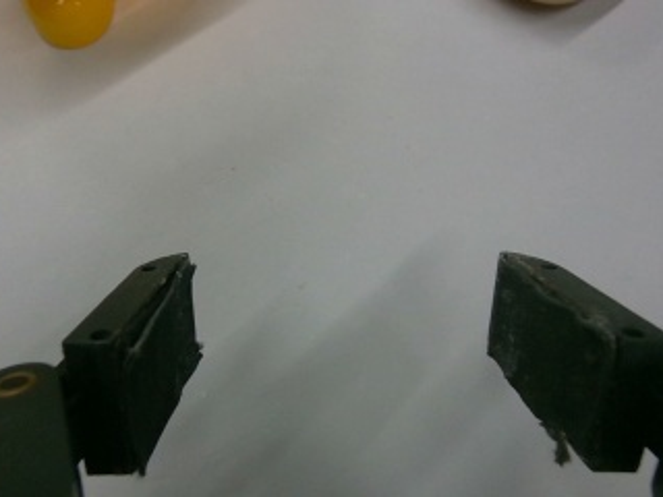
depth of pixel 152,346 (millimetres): 73
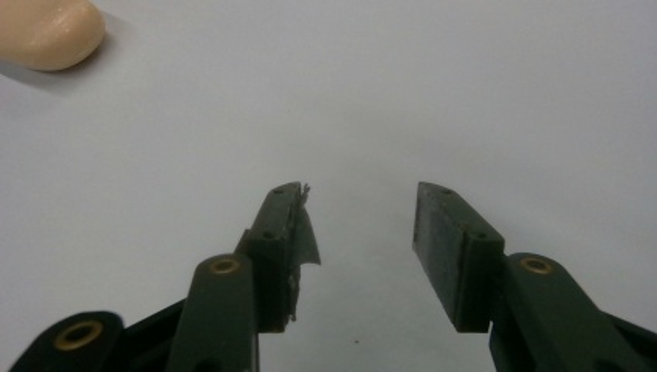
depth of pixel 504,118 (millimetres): 188
